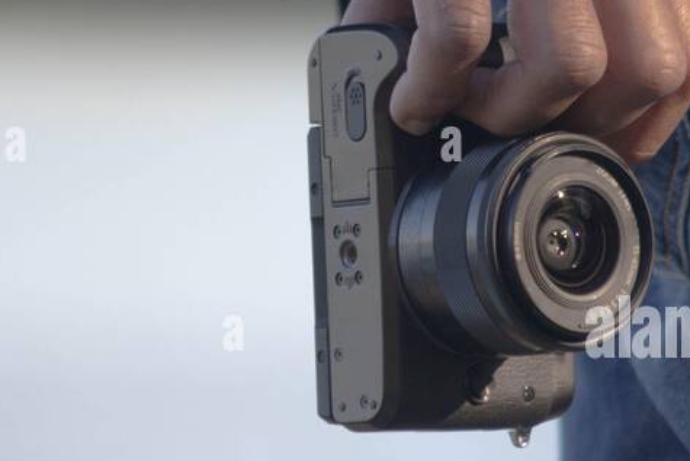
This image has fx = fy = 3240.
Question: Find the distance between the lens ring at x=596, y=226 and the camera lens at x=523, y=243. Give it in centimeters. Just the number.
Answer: 3.0

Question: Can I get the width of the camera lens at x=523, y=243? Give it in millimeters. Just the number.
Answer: 56

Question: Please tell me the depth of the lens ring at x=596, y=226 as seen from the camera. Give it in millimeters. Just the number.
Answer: 863

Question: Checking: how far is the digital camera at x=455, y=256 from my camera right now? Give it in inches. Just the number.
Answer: 33.9

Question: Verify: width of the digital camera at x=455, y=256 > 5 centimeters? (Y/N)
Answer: Y.

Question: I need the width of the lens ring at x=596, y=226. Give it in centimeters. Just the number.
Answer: 5.3

